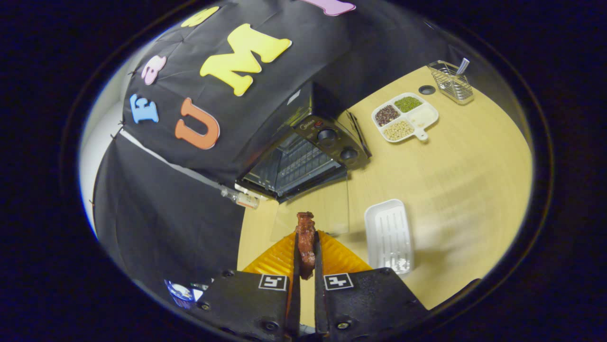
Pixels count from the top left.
I'd like to know how much farther the toaster oven @ [303, 152] is than the point at [415, 176] from where the camera is. (in centimetres) Digits only.
25.1

Could you estimate how far the point at [313, 79] is from the camera (centimetres)? Digits only.
47.0

Which is more close to camera, the point at [417, 240] or the point at [342, 233]?
point at [417, 240]

How far from the camera would you say the divided grain dish @ [404, 117] is (centimetres)? Digits only.
29.0

